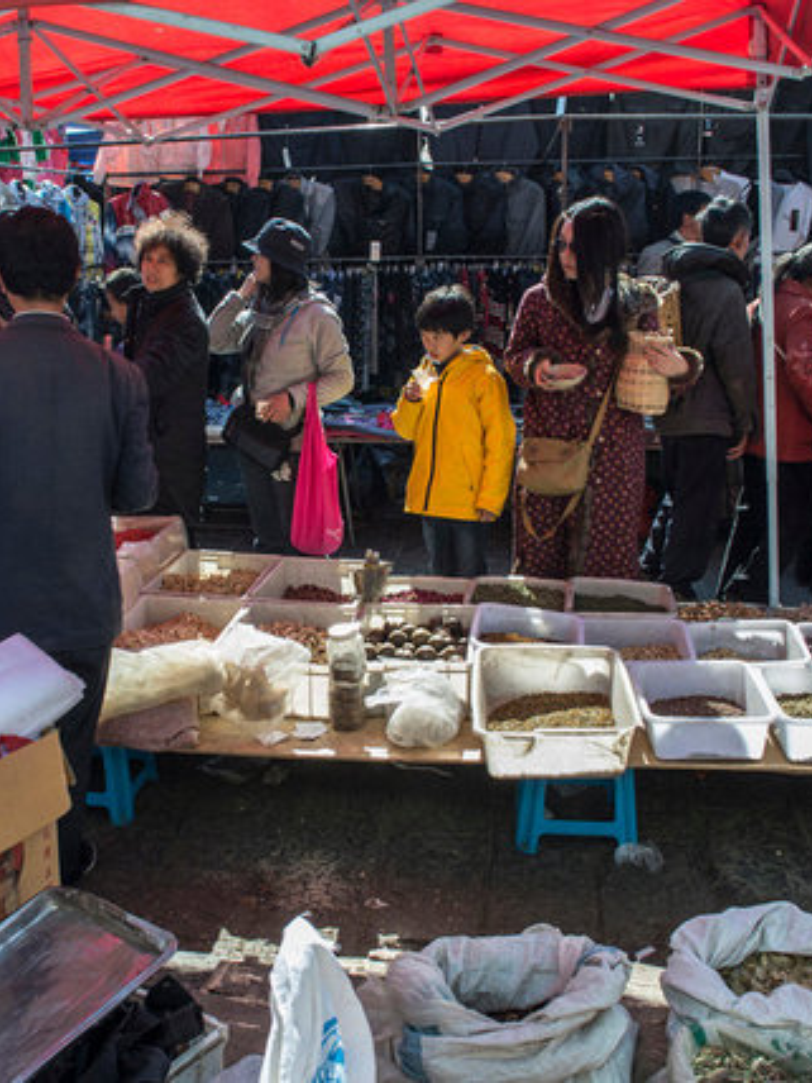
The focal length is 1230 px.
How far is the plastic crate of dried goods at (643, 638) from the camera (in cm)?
412.9
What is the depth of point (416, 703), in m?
3.574
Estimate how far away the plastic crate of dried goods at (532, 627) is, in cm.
416.8
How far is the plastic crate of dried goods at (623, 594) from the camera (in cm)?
444.9
